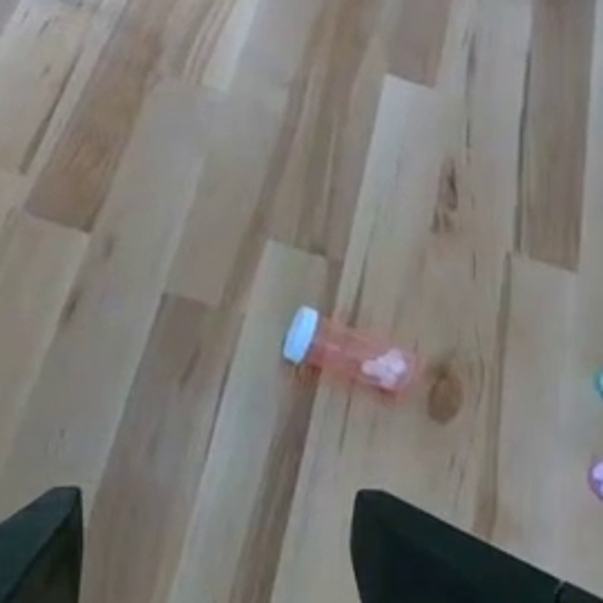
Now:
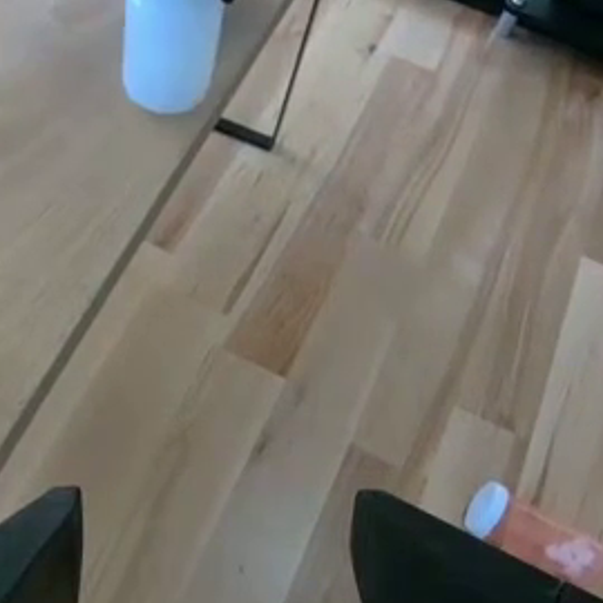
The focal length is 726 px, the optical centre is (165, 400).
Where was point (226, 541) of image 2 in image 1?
[44, 405]
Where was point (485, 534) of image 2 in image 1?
[302, 358]
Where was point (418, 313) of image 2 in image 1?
[224, 150]
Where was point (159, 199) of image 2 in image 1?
out of view
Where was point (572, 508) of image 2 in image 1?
[387, 323]
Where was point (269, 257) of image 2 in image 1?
[62, 110]
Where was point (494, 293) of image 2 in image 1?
[300, 121]
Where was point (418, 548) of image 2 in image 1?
on the gripper
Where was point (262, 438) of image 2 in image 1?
[72, 298]
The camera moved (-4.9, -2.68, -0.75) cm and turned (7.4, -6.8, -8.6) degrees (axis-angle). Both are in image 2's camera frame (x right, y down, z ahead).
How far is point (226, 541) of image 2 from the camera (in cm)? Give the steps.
In image 1: (44, 405)
Lens distortion: small
With the camera's turn undone = (44, 405) rotated by (-7.4, 6.8, 8.6) degrees = (124, 487)
Parallax in x = 124 - 226 = -102 px
Pixels from centre = 124 - 165 = -41 px
Depth = (focal length · move right - pixels from centre · move ahead) / parallax = (726 · (-4.9) - (-41) · (-0.75)) / (-102) = (-3557.4 - 30.75) / (-102) = -3588.15 / (-102) = 35.2 cm
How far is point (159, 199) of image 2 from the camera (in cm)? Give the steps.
In image 1: out of view, so can't triangulate
Depth ≈ 25.1 cm
